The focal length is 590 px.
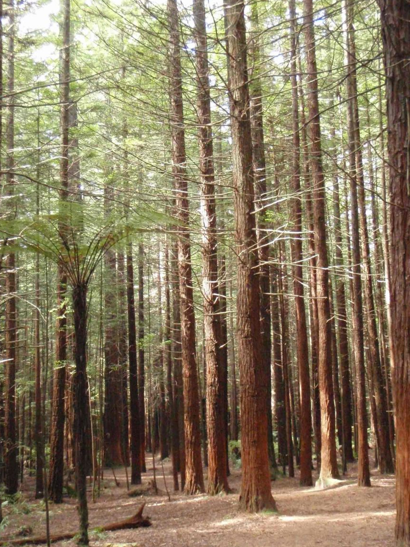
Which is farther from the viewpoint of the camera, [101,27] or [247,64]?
[101,27]

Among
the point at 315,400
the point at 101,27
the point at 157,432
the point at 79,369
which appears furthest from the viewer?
the point at 157,432

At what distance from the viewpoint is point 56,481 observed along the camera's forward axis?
51.2 ft

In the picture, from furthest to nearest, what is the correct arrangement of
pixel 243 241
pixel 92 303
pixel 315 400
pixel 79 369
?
pixel 92 303, pixel 315 400, pixel 243 241, pixel 79 369

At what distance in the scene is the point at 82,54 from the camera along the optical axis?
696 inches

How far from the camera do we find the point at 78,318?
278 inches

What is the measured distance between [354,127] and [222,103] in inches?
126

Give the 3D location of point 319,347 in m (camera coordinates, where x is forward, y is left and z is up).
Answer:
(13.66, -2.65, -1.72)

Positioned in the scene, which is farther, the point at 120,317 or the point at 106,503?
the point at 120,317

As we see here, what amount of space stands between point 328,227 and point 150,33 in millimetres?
7854

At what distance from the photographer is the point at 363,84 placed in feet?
50.5

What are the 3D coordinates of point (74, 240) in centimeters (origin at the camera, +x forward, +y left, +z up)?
(726, 159, 40)

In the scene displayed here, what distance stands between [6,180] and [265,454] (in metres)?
5.77

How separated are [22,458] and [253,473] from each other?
55.9 feet

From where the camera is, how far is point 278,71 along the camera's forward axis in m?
9.54

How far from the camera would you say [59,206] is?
7333 millimetres

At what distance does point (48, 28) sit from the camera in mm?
15235

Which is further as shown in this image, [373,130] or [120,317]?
[120,317]

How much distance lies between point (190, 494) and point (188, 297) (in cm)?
454

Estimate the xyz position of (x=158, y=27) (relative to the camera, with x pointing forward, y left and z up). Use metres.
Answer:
(9.21, 0.72, 3.81)

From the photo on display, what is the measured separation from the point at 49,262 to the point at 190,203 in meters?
5.33

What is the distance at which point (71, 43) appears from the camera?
49.6ft

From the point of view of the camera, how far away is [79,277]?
7282mm
